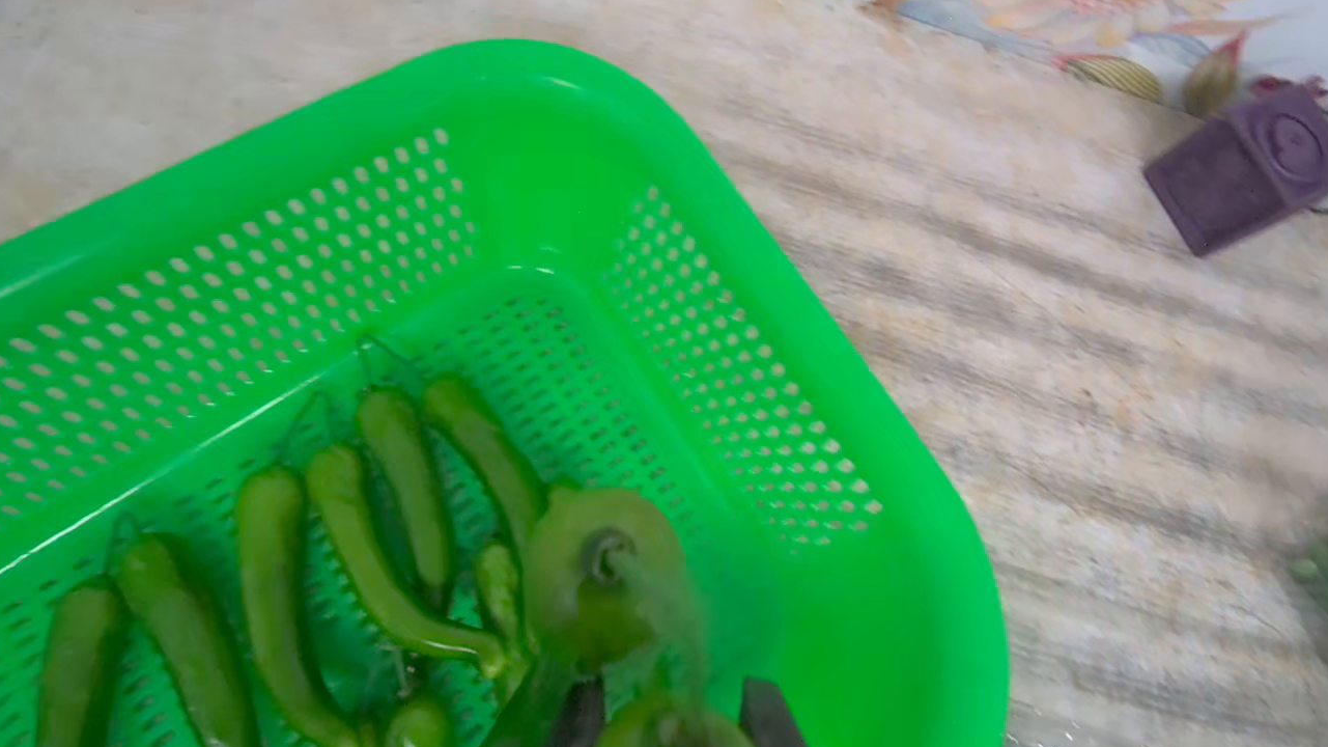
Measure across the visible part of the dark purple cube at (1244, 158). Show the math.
Actual span ≈ 5.4 cm
Edge pixels: (1222, 115), (1276, 220)
Span in pixels = √((1276 - 1222)² + (220 - 115)²) = 118 px
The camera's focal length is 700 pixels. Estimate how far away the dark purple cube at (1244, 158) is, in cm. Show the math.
Distance from the camera = focal length × actual span / span in pixels = 700 × 5.4 / 118 = 32.0 cm
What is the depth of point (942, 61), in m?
0.39
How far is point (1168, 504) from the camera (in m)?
0.33
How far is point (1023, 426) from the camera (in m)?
0.33
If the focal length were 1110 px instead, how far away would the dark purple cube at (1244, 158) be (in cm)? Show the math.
Distance from the camera = focal length × actual span / span in pixels = 1110 × 5.4 / 118 = 50.8 cm
